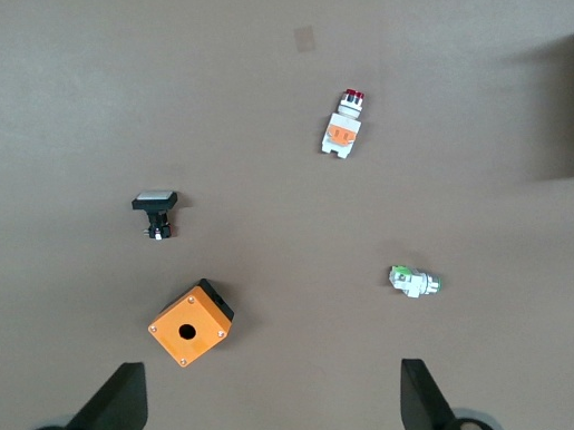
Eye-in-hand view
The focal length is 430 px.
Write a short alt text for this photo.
Four small industrial-looking parts lie spread out on a plain grey surface, seen from above.

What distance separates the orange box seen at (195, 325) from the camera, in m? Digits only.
0.554

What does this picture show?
It shows a top-down view of an orange and black box and three smaller parts on a grey surface, with two dark gripper fingers at the bottom edge.

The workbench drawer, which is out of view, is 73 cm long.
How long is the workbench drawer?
The workbench drawer is 73 cm long.

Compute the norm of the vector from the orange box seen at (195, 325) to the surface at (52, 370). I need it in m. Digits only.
0.262

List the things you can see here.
There is an orange and black box, a black part with a grey top, a white and orange part with a red end, a whitish part with a bit of green, and two dark gripper fingers.

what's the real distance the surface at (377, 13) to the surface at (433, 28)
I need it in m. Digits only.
0.072

